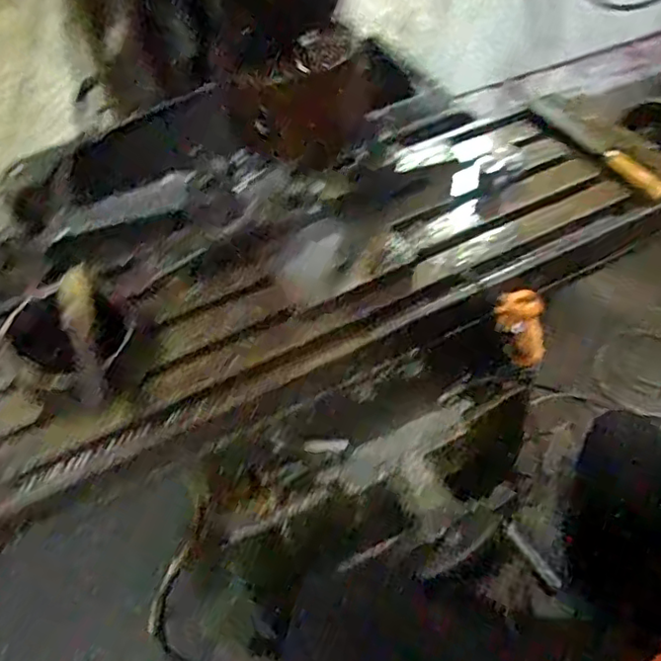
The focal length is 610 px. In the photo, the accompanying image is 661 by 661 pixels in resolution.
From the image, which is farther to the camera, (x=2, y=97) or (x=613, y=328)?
(x=2, y=97)

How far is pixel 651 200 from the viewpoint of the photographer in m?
0.633

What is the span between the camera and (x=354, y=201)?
62.6cm

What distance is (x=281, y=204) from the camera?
0.616 meters

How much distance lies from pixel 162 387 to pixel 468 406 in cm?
33.7

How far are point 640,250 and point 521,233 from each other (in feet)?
0.465

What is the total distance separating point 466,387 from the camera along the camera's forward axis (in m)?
0.681

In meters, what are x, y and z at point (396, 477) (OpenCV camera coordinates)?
(0.071, 0.157, 0.657)

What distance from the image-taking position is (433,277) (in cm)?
59.1

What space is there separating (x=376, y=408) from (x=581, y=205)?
1.018ft

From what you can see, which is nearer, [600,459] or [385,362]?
[385,362]

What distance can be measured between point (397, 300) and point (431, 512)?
234 millimetres

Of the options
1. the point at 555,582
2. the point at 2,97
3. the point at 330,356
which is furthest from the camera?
the point at 2,97

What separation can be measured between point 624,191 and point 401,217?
0.243 meters

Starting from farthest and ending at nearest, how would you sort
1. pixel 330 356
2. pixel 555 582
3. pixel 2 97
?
pixel 2 97, pixel 555 582, pixel 330 356

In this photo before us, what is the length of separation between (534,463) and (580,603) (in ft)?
0.460

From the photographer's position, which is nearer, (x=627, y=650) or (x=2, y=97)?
(x=627, y=650)

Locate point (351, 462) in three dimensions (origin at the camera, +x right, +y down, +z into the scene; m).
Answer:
(0.022, 0.140, 0.649)

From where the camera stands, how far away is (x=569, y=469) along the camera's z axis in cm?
66.6

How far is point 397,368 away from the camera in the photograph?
0.589m

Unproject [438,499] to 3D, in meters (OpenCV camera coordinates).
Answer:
(0.115, 0.180, 0.657)

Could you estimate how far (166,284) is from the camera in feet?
1.924

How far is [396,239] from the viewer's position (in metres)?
0.619
